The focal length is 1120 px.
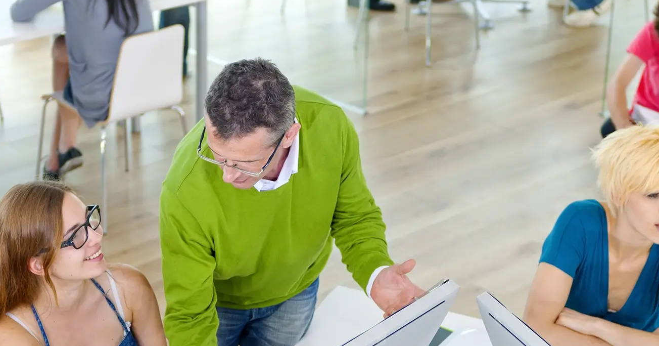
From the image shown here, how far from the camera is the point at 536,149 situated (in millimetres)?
5463

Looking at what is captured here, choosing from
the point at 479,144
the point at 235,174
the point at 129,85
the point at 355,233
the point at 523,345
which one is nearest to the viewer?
the point at 523,345

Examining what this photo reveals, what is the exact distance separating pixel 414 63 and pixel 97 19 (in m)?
2.41

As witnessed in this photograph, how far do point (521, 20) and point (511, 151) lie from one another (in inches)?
78.9

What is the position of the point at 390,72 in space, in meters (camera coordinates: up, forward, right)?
(0.57, 6.36, 0.34)

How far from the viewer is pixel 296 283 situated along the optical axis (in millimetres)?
2780

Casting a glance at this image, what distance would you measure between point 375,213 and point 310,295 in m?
0.34

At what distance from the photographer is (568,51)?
6736 mm

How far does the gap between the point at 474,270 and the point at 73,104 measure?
1811mm

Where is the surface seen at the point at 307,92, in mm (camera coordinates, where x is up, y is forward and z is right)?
(185, 2577, -51)

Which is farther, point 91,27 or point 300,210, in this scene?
point 91,27

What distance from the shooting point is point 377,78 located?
20.6 feet

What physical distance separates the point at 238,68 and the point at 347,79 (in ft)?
12.4

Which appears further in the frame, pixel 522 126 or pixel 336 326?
pixel 522 126

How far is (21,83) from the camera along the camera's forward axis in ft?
19.9

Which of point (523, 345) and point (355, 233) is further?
point (355, 233)

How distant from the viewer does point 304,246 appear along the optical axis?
2641 millimetres

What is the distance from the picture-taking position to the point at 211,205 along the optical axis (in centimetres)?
237

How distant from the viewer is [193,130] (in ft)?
8.15

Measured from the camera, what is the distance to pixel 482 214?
15.8 feet

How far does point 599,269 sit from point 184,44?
3456mm

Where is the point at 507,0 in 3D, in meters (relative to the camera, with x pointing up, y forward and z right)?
(1.13, 7.42, 1.17)

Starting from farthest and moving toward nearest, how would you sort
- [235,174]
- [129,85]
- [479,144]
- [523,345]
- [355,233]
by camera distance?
[479,144] > [129,85] > [355,233] > [235,174] > [523,345]
